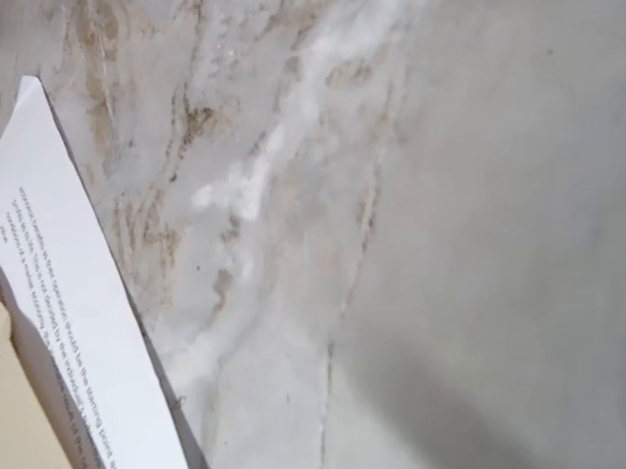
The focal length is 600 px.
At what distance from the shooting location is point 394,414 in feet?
0.38

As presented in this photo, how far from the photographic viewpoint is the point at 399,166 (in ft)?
0.40

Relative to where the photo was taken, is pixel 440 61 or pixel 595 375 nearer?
pixel 595 375

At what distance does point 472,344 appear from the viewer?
0.357 ft

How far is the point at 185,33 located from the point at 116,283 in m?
0.07

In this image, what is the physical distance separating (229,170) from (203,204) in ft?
0.04

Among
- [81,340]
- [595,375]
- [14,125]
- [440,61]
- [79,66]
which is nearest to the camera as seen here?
[595,375]

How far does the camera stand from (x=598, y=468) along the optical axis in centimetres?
9.4

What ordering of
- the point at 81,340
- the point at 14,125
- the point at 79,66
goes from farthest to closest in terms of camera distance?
1. the point at 14,125
2. the point at 79,66
3. the point at 81,340

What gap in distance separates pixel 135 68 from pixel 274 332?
0.10 metres

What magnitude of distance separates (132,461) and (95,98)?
4.37 inches

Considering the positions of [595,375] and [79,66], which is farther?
[79,66]

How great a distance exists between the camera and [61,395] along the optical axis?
0.616ft

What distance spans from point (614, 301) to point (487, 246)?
22mm

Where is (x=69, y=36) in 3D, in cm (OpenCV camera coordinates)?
(-9.1, -6.8, 21.5)

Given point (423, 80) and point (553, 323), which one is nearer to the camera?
point (553, 323)

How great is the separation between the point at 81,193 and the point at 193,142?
56mm

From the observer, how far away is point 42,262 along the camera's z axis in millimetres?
206

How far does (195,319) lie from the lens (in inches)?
6.05

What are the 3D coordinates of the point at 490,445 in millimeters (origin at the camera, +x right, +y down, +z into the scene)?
(30, 34, 105)

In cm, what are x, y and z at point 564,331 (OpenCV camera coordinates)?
(4.0, 1.5, 10.0)

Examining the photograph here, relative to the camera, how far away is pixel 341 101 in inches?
5.27

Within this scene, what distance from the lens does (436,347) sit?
0.370 feet
